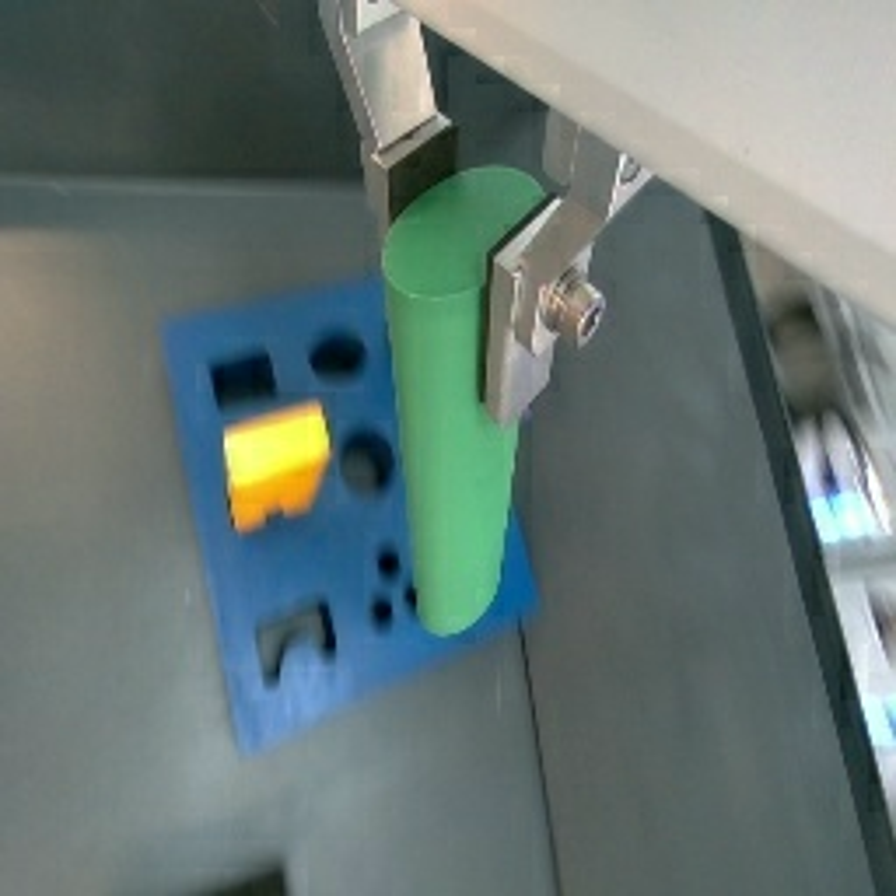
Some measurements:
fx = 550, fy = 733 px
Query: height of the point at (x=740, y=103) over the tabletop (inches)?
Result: 15.8
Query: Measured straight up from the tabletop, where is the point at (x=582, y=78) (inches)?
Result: 15.3
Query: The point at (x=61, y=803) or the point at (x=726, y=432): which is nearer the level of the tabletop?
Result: point at (x=61, y=803)
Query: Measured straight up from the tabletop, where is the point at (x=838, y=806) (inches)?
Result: 6.2
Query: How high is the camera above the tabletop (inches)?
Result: 17.3
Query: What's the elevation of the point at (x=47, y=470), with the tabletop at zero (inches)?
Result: 0.0
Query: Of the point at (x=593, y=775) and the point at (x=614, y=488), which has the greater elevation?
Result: point at (x=614, y=488)
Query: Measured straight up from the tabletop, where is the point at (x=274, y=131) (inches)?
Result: 1.6
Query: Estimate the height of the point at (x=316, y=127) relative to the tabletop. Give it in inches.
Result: 1.8
